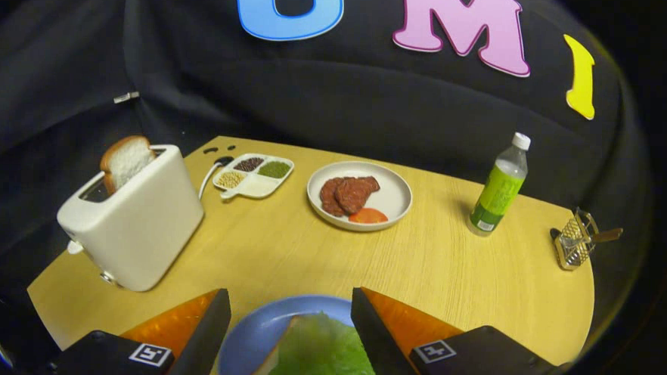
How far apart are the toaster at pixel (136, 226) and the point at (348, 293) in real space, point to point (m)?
0.301 m
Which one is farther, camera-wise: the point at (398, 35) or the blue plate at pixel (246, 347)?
the point at (398, 35)
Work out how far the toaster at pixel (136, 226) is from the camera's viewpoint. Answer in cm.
23.7 cm
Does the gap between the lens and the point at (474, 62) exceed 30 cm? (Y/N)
Y
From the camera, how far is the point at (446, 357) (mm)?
60 mm
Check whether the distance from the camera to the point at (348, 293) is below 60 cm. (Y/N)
Y
